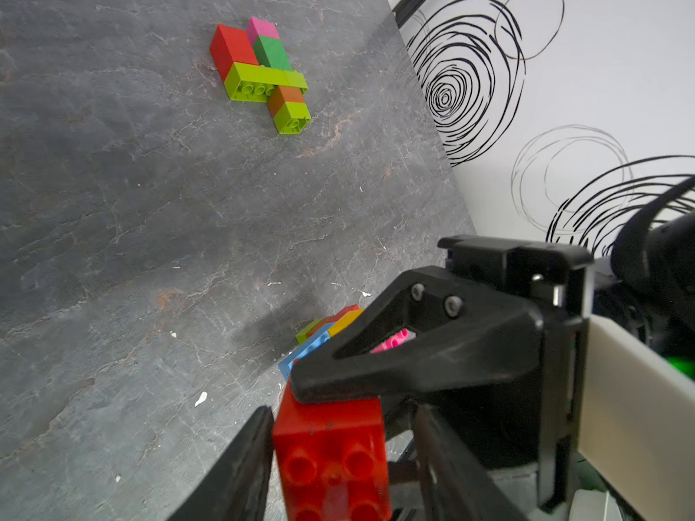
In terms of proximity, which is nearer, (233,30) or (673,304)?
(673,304)

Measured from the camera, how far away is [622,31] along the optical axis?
500 mm

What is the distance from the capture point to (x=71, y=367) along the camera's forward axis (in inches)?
7.58

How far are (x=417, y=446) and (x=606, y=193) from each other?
2.268 feet

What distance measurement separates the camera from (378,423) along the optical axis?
0.287 feet

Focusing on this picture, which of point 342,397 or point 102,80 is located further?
point 102,80

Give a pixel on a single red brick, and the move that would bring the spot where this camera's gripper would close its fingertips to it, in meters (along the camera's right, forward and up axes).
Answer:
[330,465], offset (-0.004, -0.009, -0.006)

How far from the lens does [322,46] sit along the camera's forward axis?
1.532 ft

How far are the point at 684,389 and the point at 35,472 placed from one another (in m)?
0.309

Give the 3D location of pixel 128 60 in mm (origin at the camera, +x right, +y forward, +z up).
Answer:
(-200, 265, 171)

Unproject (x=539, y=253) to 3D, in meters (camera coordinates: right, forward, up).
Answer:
(0.072, 0.110, 0.002)

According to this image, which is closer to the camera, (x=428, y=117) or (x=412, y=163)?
(x=412, y=163)

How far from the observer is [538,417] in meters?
0.103

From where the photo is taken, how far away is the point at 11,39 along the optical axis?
8.43 inches

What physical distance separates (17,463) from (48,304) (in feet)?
0.289

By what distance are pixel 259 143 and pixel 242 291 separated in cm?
16.6

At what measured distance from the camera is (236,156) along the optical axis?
0.314m

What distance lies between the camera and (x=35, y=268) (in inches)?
7.60
